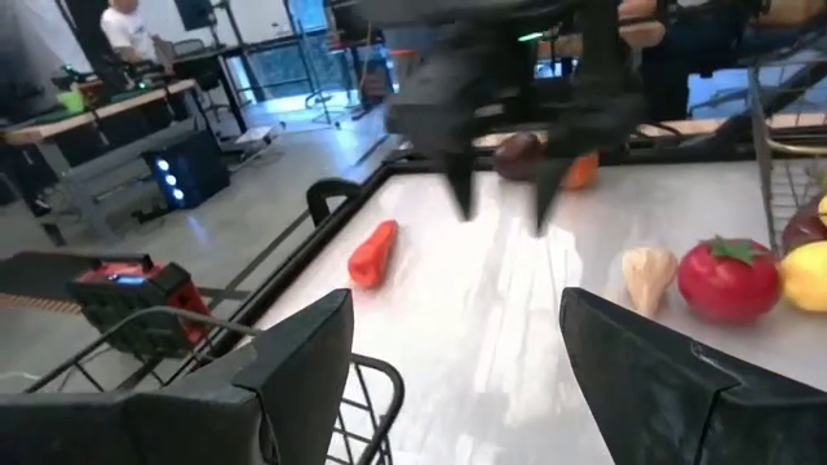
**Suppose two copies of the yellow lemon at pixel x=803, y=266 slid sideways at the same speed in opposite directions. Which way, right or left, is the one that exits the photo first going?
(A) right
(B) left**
A

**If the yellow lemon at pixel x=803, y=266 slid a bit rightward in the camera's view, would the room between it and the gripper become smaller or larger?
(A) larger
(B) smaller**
A

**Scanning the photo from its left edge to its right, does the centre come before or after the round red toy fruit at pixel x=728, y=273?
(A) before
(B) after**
A

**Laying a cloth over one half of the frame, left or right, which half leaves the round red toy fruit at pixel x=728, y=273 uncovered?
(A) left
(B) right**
A

